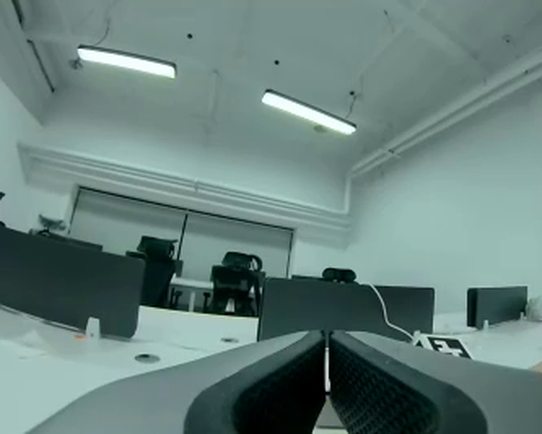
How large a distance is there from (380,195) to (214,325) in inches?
131.38

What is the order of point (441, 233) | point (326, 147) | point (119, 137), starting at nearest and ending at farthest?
point (441, 233), point (119, 137), point (326, 147)

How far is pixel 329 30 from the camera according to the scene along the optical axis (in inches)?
85.19

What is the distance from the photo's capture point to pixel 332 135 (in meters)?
3.840

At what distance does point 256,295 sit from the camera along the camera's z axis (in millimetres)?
2709

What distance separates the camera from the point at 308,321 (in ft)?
2.612

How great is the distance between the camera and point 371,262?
351.6 cm

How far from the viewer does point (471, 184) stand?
210.1 cm

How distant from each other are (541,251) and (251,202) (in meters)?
3.469

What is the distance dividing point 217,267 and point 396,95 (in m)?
3.164

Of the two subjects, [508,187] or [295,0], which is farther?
[295,0]

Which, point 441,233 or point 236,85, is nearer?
point 441,233

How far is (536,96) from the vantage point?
139.3cm

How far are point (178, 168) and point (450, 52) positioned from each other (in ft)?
12.380

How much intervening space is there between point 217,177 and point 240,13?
7.362ft

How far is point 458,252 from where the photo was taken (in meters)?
2.136

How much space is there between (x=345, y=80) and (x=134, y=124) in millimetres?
3154

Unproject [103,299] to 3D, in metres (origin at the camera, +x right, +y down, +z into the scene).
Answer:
(-0.501, 0.240, 0.667)

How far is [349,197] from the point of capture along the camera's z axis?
3999mm

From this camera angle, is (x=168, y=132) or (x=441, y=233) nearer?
(x=441, y=233)

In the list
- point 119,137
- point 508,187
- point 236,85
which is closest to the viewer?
point 508,187

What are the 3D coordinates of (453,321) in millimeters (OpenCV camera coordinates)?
(1149, 696, 1245)

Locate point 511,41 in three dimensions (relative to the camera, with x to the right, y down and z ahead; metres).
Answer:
(2.378, -1.874, 1.440)
